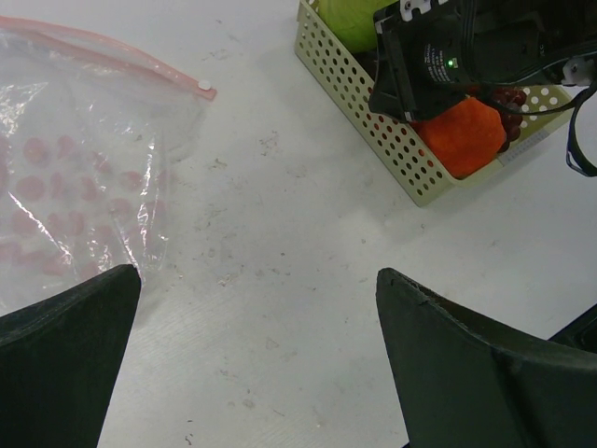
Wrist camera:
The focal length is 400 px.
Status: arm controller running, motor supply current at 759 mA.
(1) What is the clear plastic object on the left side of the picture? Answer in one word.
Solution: Bag
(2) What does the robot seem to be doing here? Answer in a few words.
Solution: Handling produce in a basket
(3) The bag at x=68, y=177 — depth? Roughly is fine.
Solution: 42 cm
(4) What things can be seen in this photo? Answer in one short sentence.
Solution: There is a clear zip bag with pink spots, a basket of fruit or vegetables, a black robot gripper and a white table.
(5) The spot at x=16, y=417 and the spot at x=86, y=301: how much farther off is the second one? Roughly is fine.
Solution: 3 cm
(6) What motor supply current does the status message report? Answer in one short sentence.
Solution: The motor supply current is 759 mA.
